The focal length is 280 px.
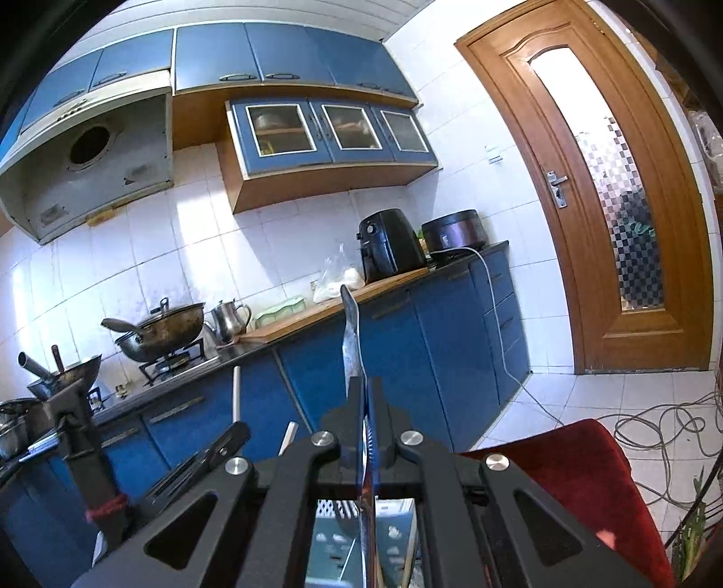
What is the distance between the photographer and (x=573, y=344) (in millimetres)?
1135

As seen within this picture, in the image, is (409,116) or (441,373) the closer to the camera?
(441,373)

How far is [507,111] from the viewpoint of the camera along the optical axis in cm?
94.8

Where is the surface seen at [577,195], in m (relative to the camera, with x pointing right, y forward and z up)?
(0.971, 0.886, 0.537)

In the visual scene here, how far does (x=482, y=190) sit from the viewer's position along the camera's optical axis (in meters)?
1.275

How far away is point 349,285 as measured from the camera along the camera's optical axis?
1.044 meters

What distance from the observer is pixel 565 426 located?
30.9 cm

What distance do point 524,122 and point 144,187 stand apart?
1722 mm

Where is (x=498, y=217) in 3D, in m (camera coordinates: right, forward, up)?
(0.715, 1.270, 0.506)

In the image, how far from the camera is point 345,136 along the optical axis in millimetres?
1052

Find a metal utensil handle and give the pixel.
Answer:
(350, 334)

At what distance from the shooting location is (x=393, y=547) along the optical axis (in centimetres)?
16.4

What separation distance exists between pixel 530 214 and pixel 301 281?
116.0 cm

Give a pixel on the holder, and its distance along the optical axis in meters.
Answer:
(334, 542), 0.181 meters

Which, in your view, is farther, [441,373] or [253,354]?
[441,373]

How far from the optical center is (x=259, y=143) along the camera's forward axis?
2.763 ft

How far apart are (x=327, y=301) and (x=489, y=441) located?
0.933 m

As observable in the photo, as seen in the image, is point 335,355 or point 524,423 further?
point 524,423

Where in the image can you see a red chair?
[583,489]

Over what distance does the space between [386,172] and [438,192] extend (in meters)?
0.389
